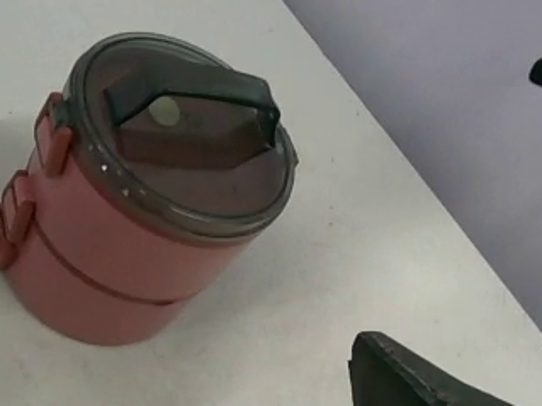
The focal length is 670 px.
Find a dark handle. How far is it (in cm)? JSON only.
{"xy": [162, 77], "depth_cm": 34.2}
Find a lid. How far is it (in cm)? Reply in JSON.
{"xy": [186, 143], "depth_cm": 37.1}
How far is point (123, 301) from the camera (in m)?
0.41
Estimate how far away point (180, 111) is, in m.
0.38
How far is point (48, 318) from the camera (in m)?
0.44
